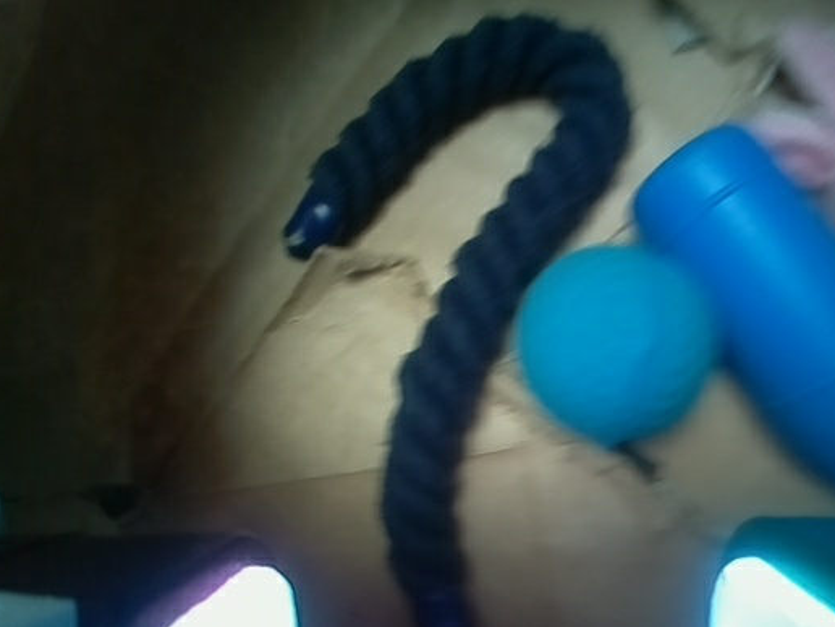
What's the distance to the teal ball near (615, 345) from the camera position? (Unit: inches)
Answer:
3.9 inches
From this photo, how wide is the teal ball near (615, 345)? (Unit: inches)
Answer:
1.6 inches
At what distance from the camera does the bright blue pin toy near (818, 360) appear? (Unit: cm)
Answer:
10.3 centimeters
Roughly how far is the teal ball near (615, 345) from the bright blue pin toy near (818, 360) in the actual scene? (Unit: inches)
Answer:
1.6 inches
